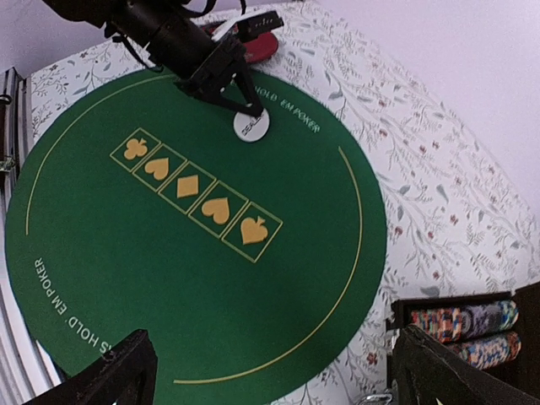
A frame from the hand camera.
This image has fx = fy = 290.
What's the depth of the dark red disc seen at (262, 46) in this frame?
45.8 cm

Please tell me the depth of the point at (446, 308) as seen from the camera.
26.4 cm

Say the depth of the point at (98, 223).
27.5 cm

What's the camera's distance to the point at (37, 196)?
27.2 cm

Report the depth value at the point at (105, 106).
35.3 cm

